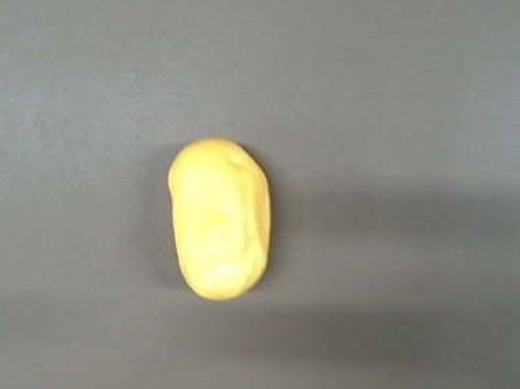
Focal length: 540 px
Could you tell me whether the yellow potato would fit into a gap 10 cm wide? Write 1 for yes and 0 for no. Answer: 1
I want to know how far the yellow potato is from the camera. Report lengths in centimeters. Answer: Looks like 29.1 cm.
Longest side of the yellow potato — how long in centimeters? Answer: Around 8.9 cm long.
